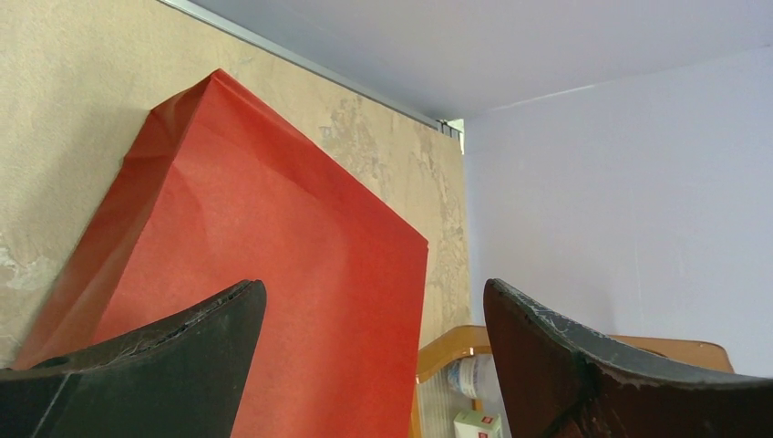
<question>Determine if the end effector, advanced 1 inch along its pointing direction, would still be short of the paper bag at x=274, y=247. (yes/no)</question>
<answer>yes</answer>
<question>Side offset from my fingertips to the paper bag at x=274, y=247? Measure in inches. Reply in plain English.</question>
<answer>I'd say 2.3 inches to the left.</answer>
